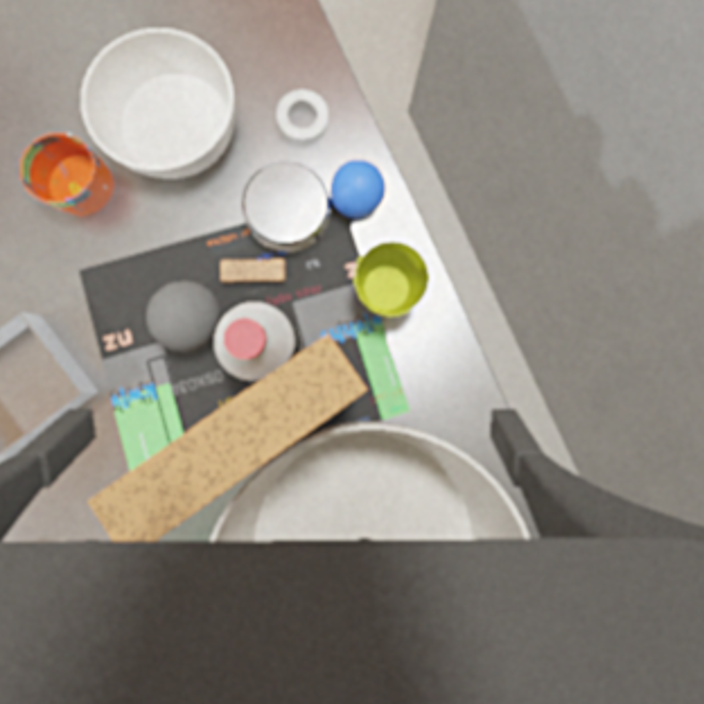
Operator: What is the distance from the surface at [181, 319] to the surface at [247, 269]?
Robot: 3.4 inches.
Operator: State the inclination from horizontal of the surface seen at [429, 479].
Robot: 1 deg.
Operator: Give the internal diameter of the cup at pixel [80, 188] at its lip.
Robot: 2.6 inches.
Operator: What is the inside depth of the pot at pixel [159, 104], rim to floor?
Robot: 2.1 inches.
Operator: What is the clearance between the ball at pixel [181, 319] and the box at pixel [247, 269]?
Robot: 0.7 inches.
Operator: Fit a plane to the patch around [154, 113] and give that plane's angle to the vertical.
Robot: 90 deg.
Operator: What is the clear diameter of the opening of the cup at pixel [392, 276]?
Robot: 2.6 inches.
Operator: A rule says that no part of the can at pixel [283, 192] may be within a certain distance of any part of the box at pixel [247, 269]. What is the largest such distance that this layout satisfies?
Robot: 0.4 inches.
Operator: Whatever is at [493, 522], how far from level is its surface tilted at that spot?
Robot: 81 deg.
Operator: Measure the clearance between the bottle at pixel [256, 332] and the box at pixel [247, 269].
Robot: 1.3 inches.
